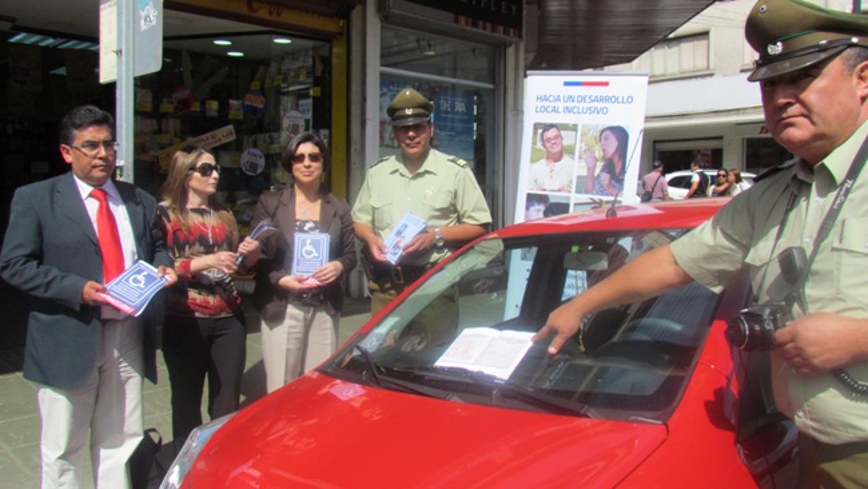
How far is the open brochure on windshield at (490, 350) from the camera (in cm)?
266.6
